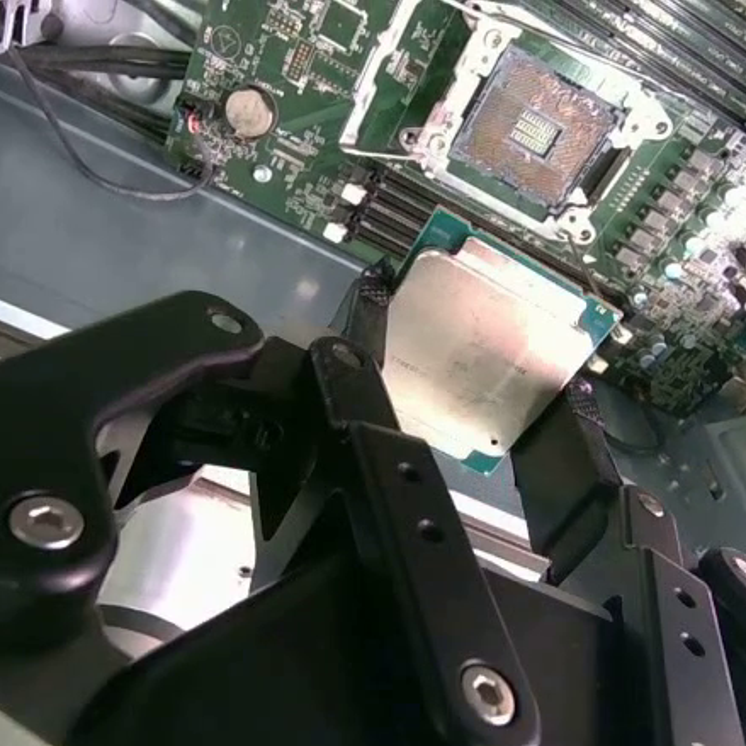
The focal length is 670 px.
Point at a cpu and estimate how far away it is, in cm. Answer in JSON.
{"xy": [497, 345], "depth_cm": 14.4}
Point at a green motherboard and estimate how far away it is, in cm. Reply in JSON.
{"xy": [303, 67], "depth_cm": 28.2}
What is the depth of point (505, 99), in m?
0.282
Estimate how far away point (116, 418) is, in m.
0.081
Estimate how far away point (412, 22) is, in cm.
27.1
